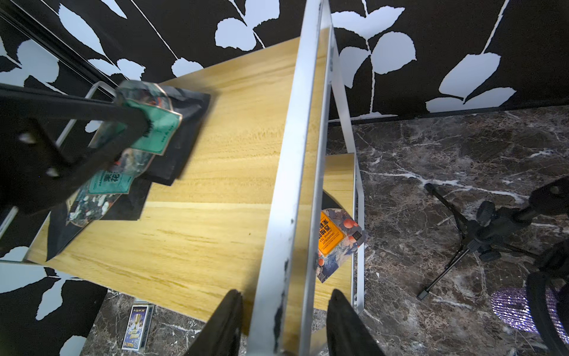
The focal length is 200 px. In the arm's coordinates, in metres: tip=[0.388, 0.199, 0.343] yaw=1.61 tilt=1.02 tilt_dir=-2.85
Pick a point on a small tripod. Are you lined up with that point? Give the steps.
Small tripod: pixel (483, 233)
Spot straight below the gripper: (283, 296)
Gap right in the picture ≈ 0.187 m
Gap up in the picture ≈ 0.073 m
Picture right, in the arm's axes = (cos(yaw), sin(yaw)) = (cos(1.61), sin(1.61)) = (-0.039, 0.999)
Picture up, in the arm's axes = (-sin(yaw), cos(yaw)) = (-0.999, -0.039)
Move = gap right * picture right + gap up * picture up = 0.187 * (-0.039, 0.999) + 0.073 * (-0.999, -0.039) = (-0.080, 0.184) m
Goal = tip + move = (0.388, 0.199) + (-0.080, 0.184) = (0.308, 0.383) m
Length of the move = sqrt((-0.080)^2 + 0.184^2) = 0.201 m
Lined up (within 0.02 m)? 0.201 >= 0.02, so no
